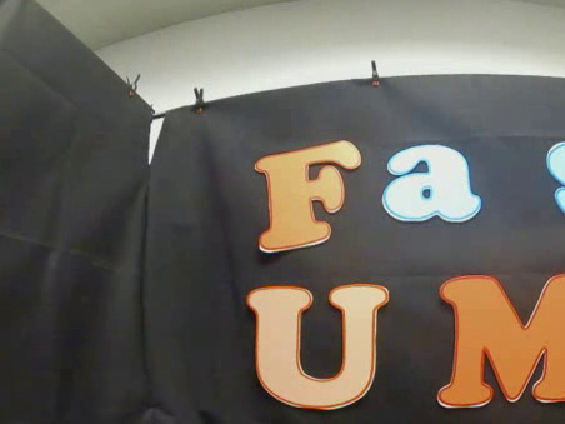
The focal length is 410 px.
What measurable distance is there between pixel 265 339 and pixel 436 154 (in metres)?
0.665

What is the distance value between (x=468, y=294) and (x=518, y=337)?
15.4cm

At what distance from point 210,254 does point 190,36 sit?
2364 mm

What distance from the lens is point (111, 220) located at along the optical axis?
0.954 metres

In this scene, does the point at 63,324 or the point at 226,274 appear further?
the point at 226,274

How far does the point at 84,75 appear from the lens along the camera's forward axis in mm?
919

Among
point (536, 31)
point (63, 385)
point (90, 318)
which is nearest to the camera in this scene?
point (63, 385)

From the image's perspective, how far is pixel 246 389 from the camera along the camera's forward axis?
874mm

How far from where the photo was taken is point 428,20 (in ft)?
6.894

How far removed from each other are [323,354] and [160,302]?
1.495 ft

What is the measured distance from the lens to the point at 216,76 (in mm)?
2385

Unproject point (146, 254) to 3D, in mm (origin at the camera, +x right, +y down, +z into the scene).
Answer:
(-377, 124, 1061)

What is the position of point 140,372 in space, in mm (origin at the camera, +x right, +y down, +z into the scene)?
(-368, 447, 894)

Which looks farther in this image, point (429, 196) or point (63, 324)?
point (429, 196)

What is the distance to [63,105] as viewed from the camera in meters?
0.829

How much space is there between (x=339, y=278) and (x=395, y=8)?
224.4 centimetres

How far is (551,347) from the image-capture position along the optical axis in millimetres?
658

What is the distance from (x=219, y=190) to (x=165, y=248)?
0.234m

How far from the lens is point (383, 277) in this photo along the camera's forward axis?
2.814 ft

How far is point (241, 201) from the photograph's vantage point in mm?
1065

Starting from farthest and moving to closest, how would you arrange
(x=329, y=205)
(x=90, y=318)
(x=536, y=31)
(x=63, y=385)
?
(x=536, y=31) > (x=329, y=205) > (x=90, y=318) > (x=63, y=385)

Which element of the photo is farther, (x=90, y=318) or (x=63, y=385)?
(x=90, y=318)

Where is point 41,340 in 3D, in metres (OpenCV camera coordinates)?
(-0.469, 0.257, 0.632)
